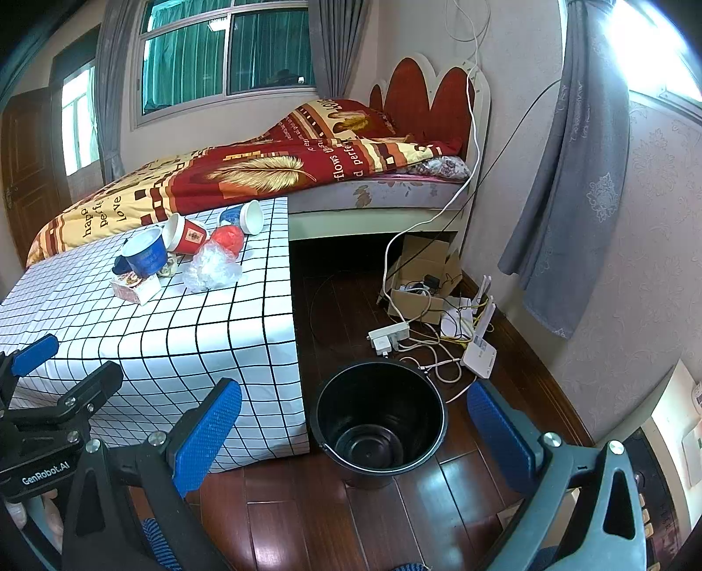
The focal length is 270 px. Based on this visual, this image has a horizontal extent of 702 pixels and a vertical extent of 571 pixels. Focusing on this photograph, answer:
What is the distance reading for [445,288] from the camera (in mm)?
960

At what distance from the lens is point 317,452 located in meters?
0.587

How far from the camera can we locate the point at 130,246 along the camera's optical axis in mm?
329

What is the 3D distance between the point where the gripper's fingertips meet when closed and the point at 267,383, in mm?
275

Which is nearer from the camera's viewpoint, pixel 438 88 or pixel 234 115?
pixel 438 88

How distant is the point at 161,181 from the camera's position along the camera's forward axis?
0.670 m

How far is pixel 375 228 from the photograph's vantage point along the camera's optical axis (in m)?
0.933

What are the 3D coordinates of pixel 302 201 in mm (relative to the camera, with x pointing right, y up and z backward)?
(-161, 319, -792)

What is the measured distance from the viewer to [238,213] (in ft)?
1.564

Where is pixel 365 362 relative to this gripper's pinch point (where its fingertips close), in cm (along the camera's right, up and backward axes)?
(2.1, -8.1, -39.5)

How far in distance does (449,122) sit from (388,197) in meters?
0.492

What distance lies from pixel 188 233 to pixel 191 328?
0.668ft

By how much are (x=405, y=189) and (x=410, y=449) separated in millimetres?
786

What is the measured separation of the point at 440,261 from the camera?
1.084 m

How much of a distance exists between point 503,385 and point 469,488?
354 mm

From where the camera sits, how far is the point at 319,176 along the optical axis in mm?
746

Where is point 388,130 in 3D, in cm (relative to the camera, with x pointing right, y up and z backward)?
(20.6, 101.4, -134.3)

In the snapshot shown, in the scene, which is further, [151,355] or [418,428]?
[418,428]

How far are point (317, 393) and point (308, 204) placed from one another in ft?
1.937

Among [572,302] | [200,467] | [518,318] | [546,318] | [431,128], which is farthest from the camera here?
[431,128]

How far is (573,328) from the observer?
46.7 cm

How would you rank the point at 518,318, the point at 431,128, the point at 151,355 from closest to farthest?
the point at 151,355 < the point at 518,318 < the point at 431,128

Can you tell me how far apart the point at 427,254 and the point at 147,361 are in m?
1.036

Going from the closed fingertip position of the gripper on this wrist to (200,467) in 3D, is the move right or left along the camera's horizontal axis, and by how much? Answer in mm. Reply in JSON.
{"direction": "left", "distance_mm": 53}

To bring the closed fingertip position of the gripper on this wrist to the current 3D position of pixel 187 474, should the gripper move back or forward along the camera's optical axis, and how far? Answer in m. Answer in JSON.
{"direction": "back", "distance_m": 0.070}

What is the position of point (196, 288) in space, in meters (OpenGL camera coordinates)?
(-0.233, 0.022, -0.351)

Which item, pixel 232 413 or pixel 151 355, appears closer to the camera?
pixel 232 413
